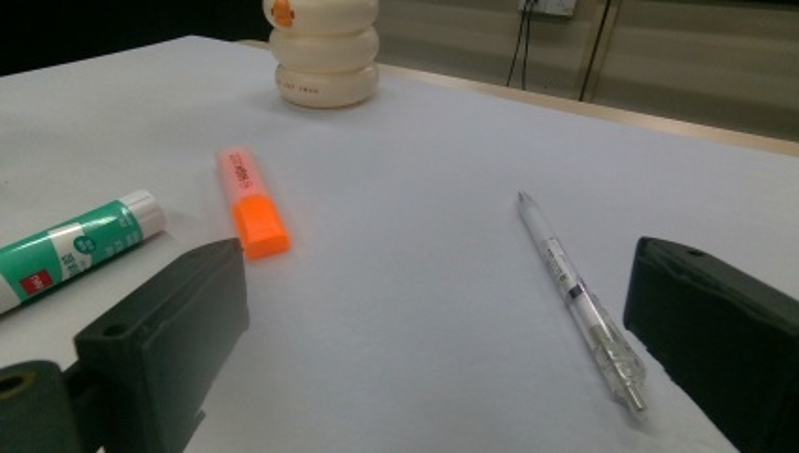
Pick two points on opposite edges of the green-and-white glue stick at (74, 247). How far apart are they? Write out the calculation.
Real size ≈ 2.3 cm
Endpoints: (63, 224), (84, 268)
Apparent size = sqrt((84 - 63)^2 + (268 - 224)^2) = 49 px
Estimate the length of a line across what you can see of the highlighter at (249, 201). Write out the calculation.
Real size ≈ 2.1 cm
Endpoints: (233, 207), (269, 195)
Apparent size = sqrt((269 - 233)^2 + (207 - 195)^2) = 38 px
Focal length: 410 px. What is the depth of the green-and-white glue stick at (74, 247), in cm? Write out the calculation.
Depth = focal length * real size / apparent size = 410 * 2.3 / 49 = 19.2 cm
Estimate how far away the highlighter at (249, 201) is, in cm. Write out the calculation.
Depth = focal length * real size / apparent size = 410 * 2.1 / 38 = 22.7 cm
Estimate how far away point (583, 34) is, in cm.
130.3
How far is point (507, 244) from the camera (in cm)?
22.9
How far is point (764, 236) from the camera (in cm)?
23.7
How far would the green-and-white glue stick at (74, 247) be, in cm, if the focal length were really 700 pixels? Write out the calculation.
Depth = focal length * real size / apparent size = 700 * 2.3 / 49 = 32.9 cm
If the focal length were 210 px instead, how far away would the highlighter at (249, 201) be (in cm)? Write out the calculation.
Depth = focal length * real size / apparent size = 210 * 2.1 / 38 = 11.6 cm
